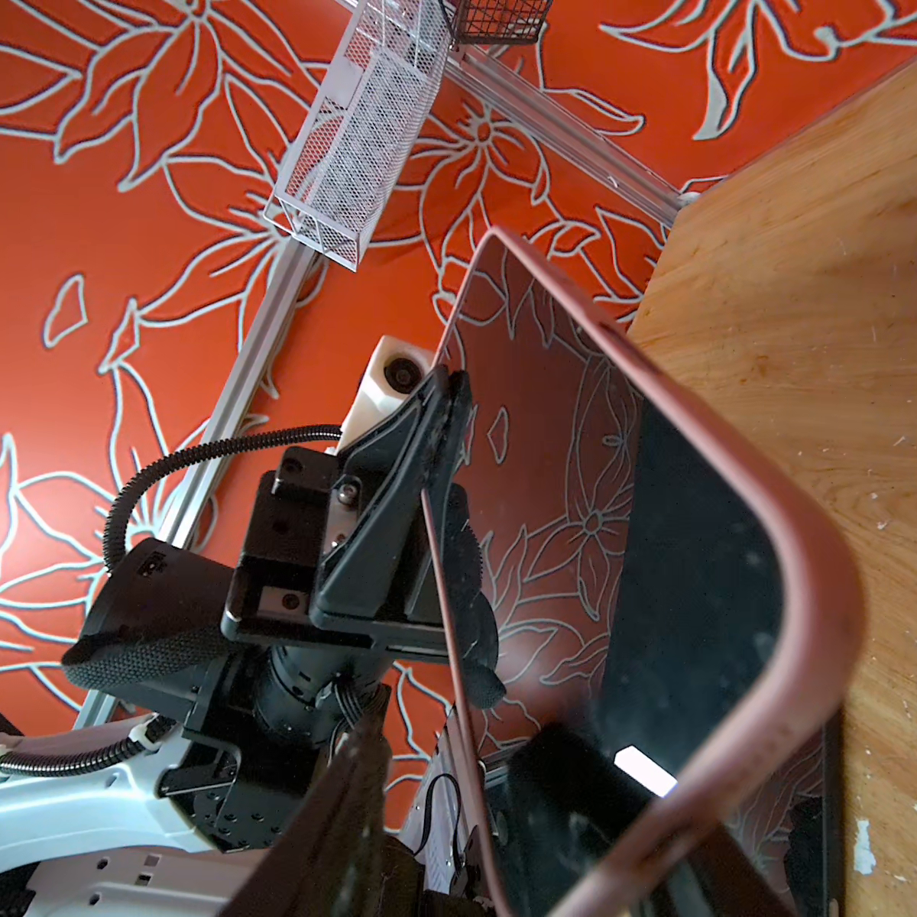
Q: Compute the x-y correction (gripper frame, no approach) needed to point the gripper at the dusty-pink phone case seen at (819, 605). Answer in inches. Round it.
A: right 1 in, up 2 in
